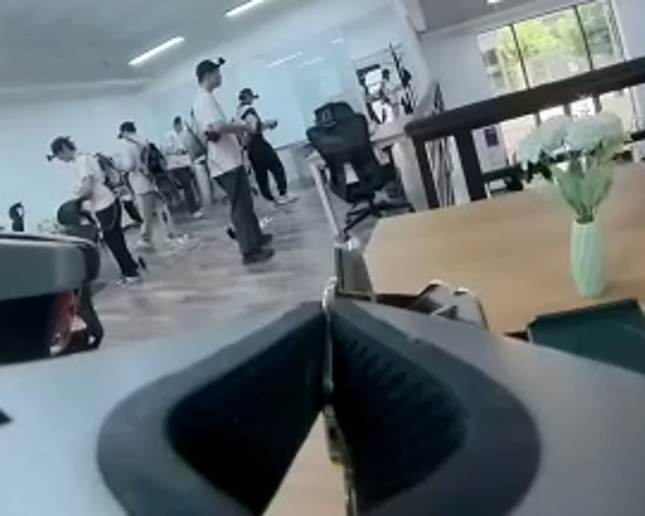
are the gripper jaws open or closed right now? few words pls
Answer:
closed, tips touching
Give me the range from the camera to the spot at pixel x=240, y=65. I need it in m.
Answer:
It's 4.96 m away.
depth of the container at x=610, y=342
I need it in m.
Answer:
I'd estimate 0.35 m.
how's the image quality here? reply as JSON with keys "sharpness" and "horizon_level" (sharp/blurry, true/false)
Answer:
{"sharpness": "blurry", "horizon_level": false}
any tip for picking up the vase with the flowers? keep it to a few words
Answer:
grip the body gently, keep upright
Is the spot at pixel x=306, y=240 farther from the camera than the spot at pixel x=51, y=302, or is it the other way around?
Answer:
The spot at pixel x=306, y=240, I'd say.
